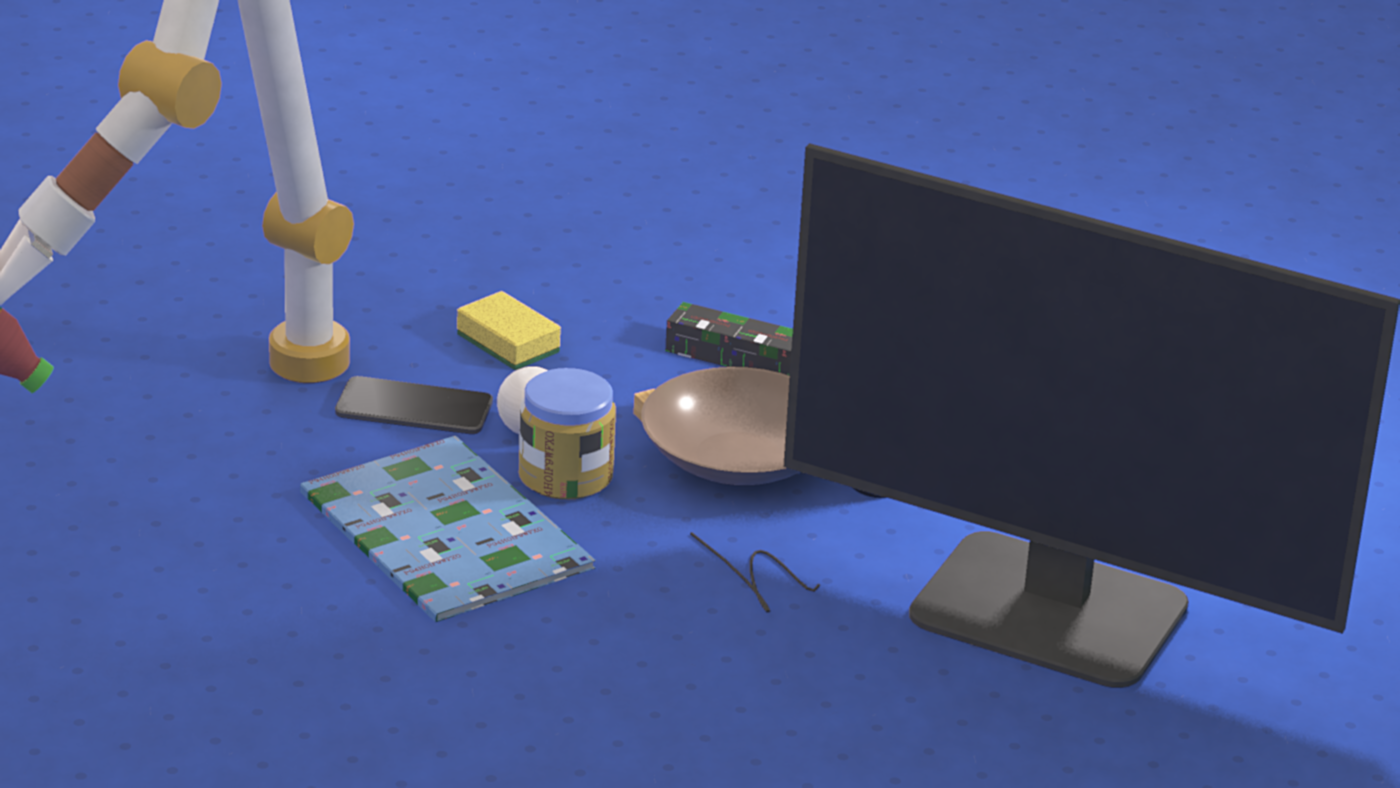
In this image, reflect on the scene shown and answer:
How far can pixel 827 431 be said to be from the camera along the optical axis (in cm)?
332.1

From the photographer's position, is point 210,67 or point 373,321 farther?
point 373,321

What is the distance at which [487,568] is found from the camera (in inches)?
130.30

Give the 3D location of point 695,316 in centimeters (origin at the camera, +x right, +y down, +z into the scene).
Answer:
(-0.4, -7.7, 365.9)

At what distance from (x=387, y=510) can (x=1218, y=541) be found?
0.76 m

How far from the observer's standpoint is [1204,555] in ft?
10.50

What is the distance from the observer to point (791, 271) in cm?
382.3

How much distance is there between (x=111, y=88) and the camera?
4109mm

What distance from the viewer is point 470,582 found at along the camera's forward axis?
3.29 m

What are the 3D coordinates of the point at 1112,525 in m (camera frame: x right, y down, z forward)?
(0.363, 0.116, 3.228)

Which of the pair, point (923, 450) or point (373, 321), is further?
point (373, 321)

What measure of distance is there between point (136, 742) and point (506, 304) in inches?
29.94

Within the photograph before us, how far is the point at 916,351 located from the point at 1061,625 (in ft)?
0.92

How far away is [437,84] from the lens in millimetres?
4155

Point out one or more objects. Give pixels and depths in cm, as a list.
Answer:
- book (447, 528): 336.2 cm

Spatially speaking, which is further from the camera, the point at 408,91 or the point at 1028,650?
the point at 408,91

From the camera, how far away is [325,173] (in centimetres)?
396.0

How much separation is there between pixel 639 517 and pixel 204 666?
0.46 m
